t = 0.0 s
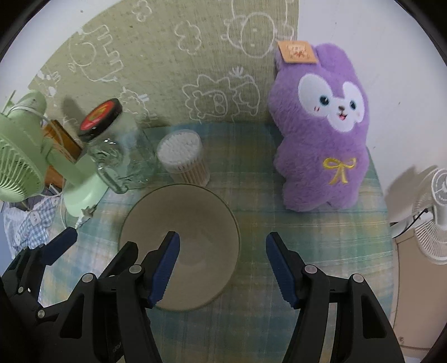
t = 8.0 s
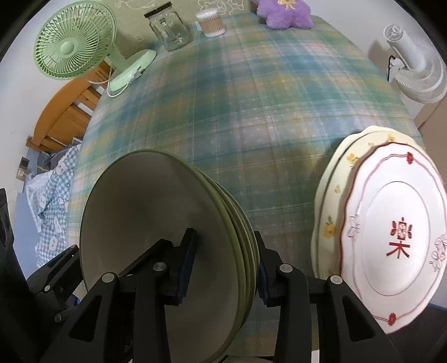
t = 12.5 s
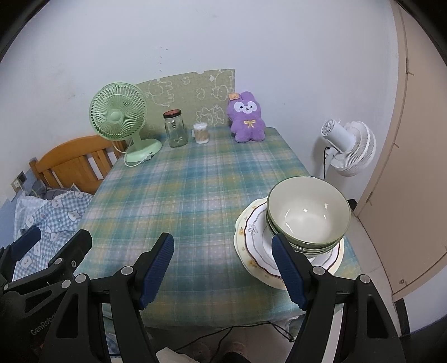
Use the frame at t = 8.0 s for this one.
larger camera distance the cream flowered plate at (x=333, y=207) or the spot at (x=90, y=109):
the spot at (x=90, y=109)
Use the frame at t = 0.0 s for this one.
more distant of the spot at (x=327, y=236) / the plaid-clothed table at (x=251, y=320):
the spot at (x=327, y=236)
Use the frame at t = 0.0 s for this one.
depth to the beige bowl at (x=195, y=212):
17.5 cm
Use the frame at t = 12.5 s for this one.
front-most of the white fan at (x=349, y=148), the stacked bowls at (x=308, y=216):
the stacked bowls
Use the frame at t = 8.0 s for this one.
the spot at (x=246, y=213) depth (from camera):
17.1 cm
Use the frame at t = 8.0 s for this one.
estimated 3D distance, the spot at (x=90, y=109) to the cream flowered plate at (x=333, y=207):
92.1 cm
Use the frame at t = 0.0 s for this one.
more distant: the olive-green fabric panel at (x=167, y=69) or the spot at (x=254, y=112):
the spot at (x=254, y=112)
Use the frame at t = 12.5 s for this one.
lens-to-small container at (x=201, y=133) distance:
62.6 cm
